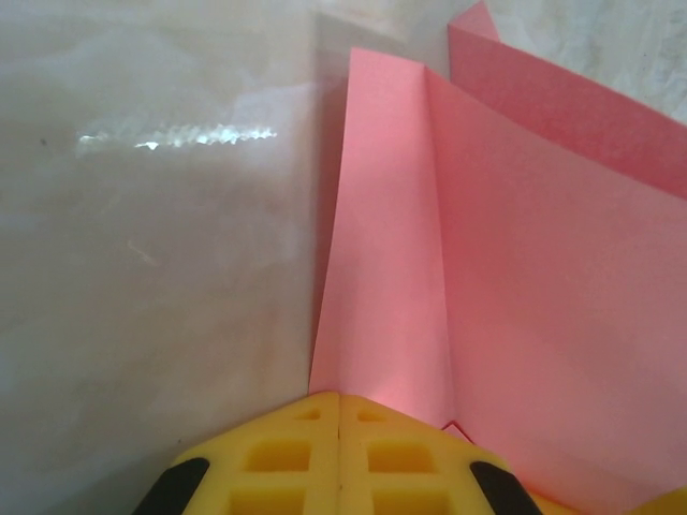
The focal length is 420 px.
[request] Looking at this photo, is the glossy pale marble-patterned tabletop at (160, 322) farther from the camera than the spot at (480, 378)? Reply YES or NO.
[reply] NO
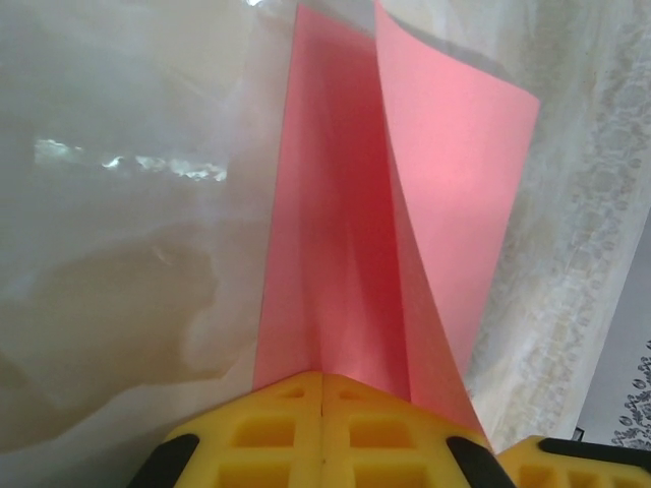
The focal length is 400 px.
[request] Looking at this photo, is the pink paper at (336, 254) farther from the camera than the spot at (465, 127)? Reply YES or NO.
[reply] NO
